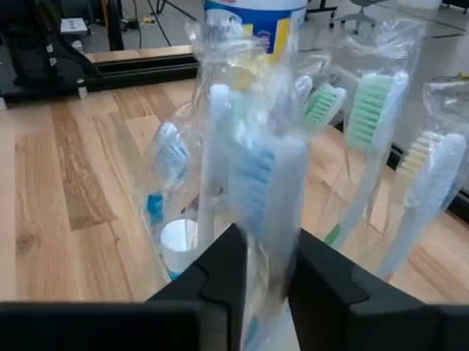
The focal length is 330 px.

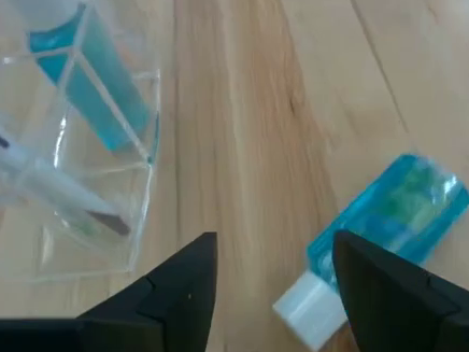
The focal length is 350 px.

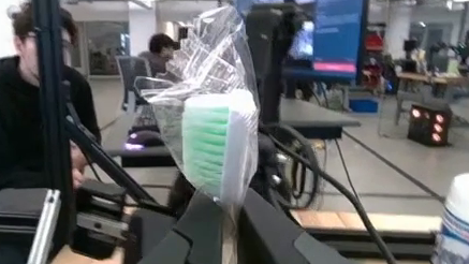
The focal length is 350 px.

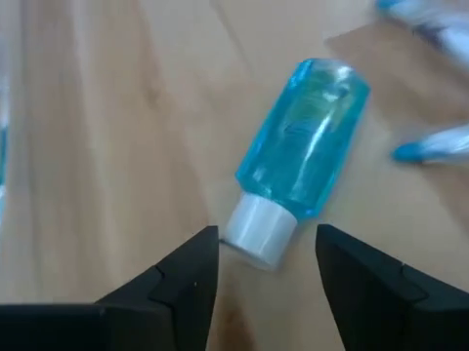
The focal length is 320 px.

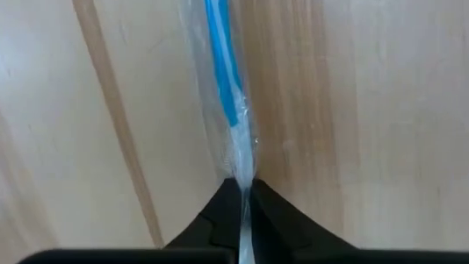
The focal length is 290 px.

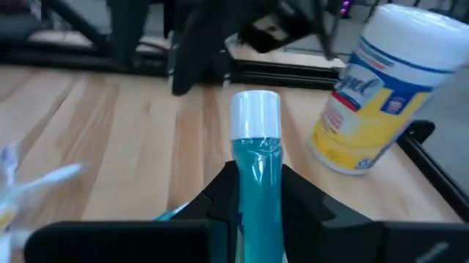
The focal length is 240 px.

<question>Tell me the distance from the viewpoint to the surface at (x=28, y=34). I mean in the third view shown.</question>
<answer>About 106.8 cm.</answer>
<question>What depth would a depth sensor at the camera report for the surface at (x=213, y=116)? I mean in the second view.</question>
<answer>About 20.0 cm.</answer>
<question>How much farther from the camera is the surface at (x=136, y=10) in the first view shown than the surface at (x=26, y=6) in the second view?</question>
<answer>371.5 cm.</answer>
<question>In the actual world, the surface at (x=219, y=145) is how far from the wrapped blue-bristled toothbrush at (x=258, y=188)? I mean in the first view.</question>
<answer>About 1.5 cm.</answer>
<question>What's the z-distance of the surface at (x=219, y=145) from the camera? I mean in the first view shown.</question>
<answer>About 8.7 cm.</answer>
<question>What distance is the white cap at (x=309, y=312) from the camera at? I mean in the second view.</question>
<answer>About 12.1 cm.</answer>
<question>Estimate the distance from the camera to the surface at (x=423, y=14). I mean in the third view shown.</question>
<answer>About 541.4 cm.</answer>
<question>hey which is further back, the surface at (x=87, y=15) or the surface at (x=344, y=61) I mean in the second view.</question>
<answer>The surface at (x=344, y=61).</answer>
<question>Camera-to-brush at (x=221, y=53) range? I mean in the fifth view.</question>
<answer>About 9.2 cm.</answer>
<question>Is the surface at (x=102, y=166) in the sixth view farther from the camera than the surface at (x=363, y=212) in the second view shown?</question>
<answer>Yes.</answer>
